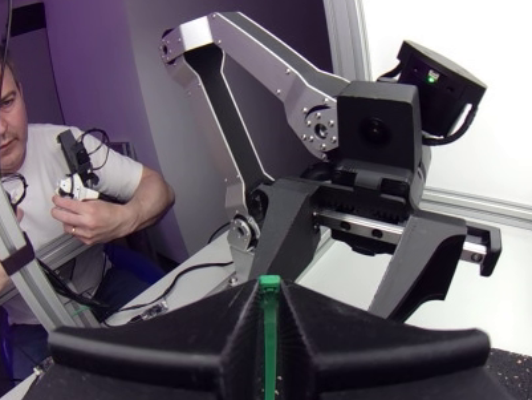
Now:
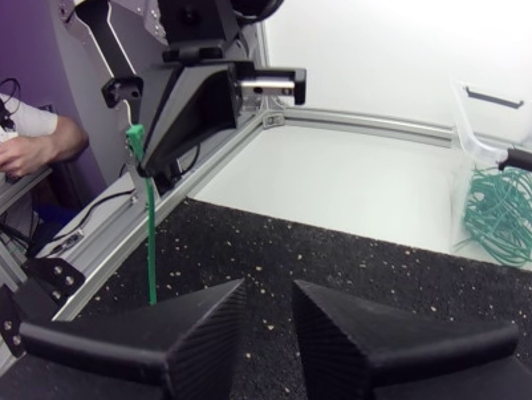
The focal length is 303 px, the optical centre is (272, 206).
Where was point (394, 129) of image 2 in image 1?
[498, 213]
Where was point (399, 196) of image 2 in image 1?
[509, 294]
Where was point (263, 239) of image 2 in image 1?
hidden
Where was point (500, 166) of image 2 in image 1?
out of view
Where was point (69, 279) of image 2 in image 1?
hidden
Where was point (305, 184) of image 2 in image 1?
hidden
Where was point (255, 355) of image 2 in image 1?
out of view
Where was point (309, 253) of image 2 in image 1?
hidden
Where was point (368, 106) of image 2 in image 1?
[473, 187]
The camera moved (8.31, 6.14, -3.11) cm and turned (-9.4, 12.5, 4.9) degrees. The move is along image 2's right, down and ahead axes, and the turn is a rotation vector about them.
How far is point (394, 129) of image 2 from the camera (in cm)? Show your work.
Same point in image 1: (498, 213)
Lens distortion: too large to triangulate
Estimated depth ≈ 63.5 cm
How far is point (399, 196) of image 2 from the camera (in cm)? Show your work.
Same point in image 1: (509, 294)
Lens distortion: too large to triangulate
Estimated depth ≈ 47.6 cm
